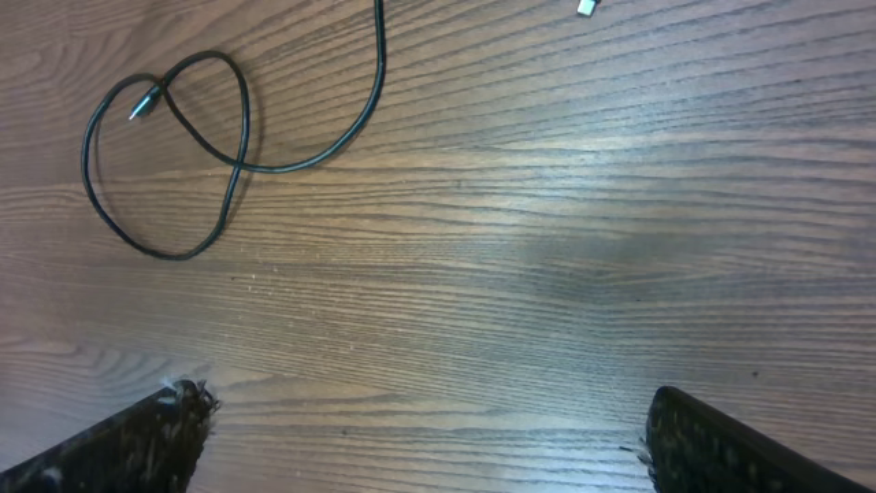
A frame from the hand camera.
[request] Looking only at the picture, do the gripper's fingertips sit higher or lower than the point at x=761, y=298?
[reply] The gripper's fingertips are lower in the picture.
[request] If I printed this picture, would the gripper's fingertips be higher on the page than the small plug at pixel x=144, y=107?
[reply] No.
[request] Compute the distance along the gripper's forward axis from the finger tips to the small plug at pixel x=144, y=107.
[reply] Looks like 11.7 inches.
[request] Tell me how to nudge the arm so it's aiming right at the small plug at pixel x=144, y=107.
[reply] 9.3 inches to the left and 0.9 inches up to line up with the small plug at pixel x=144, y=107.
